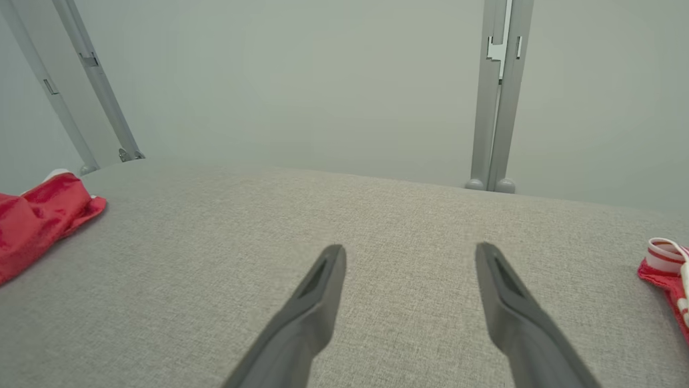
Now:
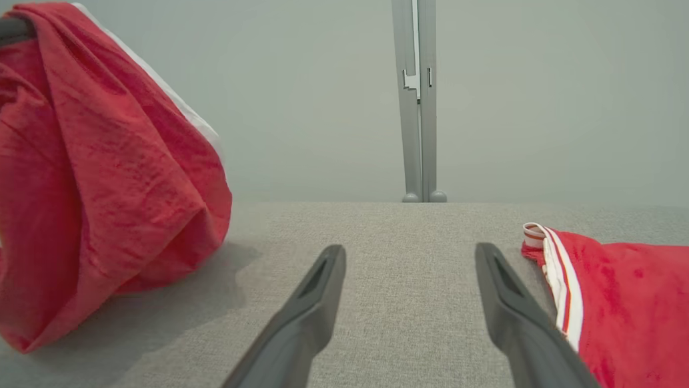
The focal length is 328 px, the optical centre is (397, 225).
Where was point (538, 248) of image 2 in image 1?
[666, 273]
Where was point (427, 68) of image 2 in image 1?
[517, 36]
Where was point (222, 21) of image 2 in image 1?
out of view
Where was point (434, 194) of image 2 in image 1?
[501, 182]
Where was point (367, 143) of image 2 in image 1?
[435, 118]
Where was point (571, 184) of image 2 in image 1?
[668, 189]
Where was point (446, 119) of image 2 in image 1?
[529, 98]
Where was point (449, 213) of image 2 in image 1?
[536, 209]
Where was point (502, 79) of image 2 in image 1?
[606, 55]
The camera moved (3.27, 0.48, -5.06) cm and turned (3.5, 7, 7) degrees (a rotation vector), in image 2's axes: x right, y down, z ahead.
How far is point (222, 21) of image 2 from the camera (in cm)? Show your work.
Match in image 1: out of view, so can't triangulate
Depth by eye ≈ 54.6 cm
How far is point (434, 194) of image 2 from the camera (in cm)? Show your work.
Match in image 1: (501, 182)
Lens distortion: small
Corrected for the turn = (501, 182) rotated by (-3.5, -7, -7) degrees = (453, 194)
Shift in x = 453 − 434 = 19 px
Pixels from centre = 453 − 397 = 56 px
Depth = (focal length × move right − pixels from centre × move ahead) ÷ shift = (328 × 3.27 − 56 × (-5.06)) ÷ 19 = (1072.56 − (-283.36)) ÷ 19 = 1355.92 ÷ 19 = 71.4 cm
